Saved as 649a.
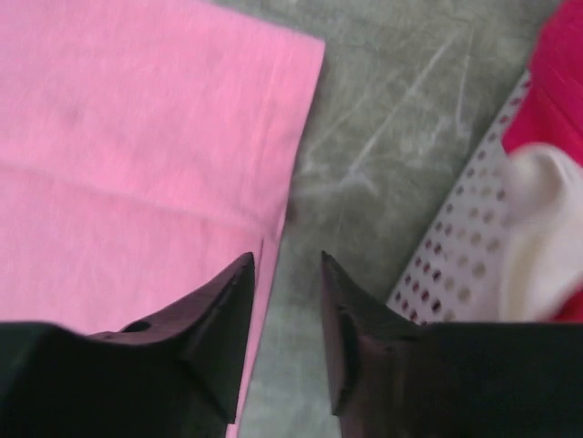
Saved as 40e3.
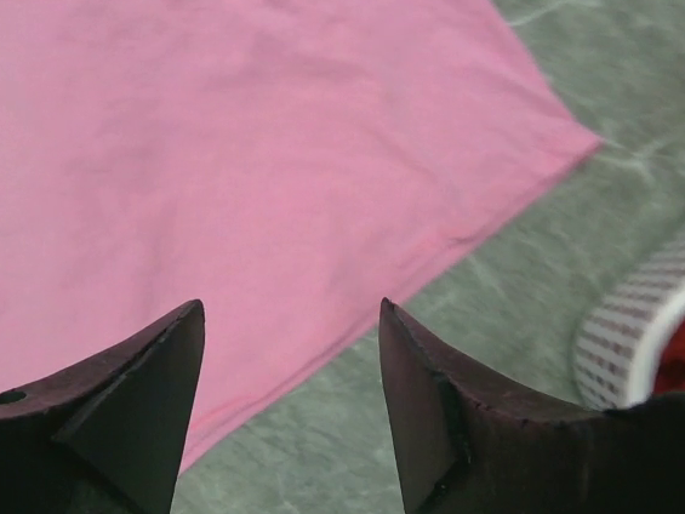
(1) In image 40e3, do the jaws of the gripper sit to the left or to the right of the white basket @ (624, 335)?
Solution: left
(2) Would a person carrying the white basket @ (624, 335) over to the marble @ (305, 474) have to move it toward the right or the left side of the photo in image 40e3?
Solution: left
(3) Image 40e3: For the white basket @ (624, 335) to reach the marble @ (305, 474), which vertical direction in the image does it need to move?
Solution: down
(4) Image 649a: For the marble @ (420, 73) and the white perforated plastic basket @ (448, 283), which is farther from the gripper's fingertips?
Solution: marble
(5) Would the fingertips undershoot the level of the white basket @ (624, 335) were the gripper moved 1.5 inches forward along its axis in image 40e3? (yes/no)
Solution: yes
